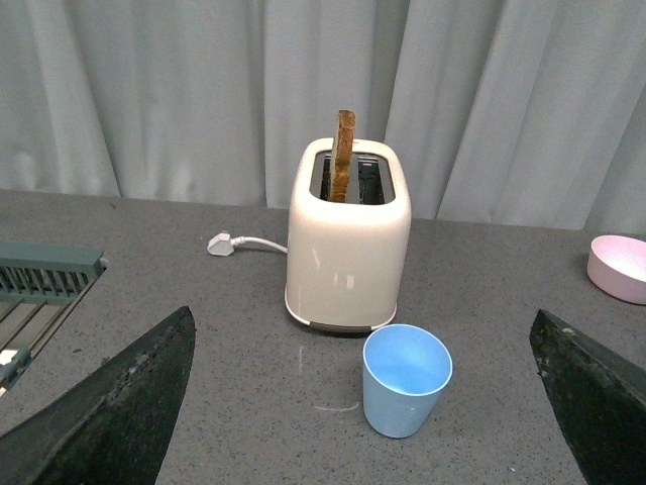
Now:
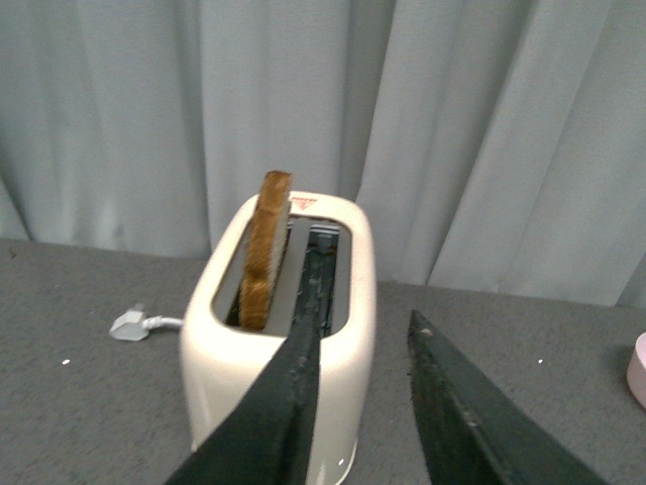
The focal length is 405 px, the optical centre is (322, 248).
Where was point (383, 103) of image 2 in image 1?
[401, 74]
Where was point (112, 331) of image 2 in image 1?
[209, 248]
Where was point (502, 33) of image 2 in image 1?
[485, 20]
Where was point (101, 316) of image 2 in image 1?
[194, 242]
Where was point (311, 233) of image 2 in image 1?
[359, 162]
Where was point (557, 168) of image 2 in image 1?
[531, 119]
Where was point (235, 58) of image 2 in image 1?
[292, 45]
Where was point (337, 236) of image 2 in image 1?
[376, 163]
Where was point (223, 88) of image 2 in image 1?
[282, 68]
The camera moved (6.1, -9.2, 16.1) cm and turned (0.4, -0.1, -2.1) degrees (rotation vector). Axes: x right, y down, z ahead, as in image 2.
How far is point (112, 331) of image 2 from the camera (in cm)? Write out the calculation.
Same point in image 1: (209, 248)
Lens distortion: small
Without the rotation = (209, 248) rotated by (-0.4, 0.1, 2.1) degrees = (210, 247)
Parallax in x = 210 − 112 = 98 px
Pixels from centre = 210 − 322 = -112 px
Depth = (focal length × move right − pixels from centre × move ahead) / parallax = (405 × 6.1 − (-112) × 16.1) / 98 = (2470.5 − (-1803.2)) / 98 = 4273.7 / 98 = 43.6 cm
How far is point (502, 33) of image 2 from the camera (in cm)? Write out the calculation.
Same point in image 1: (485, 20)
Lens distortion: small
Without the rotation = (485, 20) rotated by (-0.4, 0.1, 2.1) degrees = (493, 30)
Parallax in x = 493 − 502 = -9 px, too small to triangulate
Estimated depth ≈ 40.2 cm
